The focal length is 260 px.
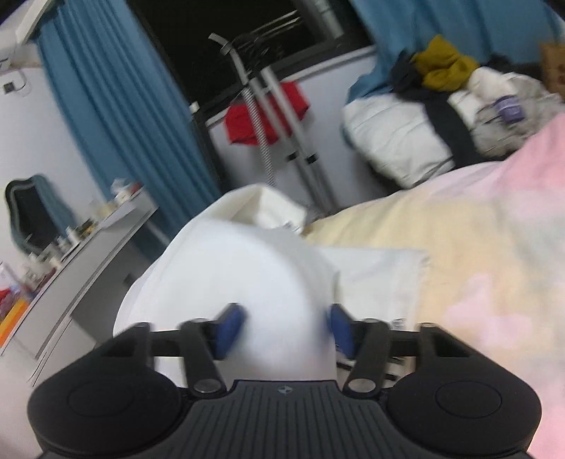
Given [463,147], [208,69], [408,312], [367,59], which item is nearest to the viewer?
[408,312]

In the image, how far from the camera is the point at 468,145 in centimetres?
58.4

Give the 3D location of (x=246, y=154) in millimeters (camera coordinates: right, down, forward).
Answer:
(-224, -493, 1353)

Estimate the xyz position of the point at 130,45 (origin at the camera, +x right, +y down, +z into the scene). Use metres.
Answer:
(-0.882, -1.125, 0.957)

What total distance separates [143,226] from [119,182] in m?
0.389

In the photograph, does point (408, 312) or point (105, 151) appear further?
point (105, 151)

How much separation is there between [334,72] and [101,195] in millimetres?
1674

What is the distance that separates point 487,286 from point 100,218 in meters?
1.668

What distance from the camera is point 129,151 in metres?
1.384

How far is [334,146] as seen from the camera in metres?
1.288

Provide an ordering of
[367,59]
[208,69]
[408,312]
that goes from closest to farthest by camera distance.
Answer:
[408,312], [367,59], [208,69]

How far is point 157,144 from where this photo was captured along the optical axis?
1348 millimetres

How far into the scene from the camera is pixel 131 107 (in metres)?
1.215

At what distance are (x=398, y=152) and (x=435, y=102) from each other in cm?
26.2

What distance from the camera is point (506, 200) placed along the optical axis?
0.700ft

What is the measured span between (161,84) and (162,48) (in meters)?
0.330

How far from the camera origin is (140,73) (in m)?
1.078

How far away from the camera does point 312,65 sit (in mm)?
1103

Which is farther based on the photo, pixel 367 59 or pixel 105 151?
pixel 105 151

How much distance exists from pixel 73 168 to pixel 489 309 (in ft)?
6.793

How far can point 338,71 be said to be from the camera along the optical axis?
1.063m

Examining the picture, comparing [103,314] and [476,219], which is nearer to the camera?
[476,219]

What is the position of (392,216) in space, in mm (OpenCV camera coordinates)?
(120, -35, 290)
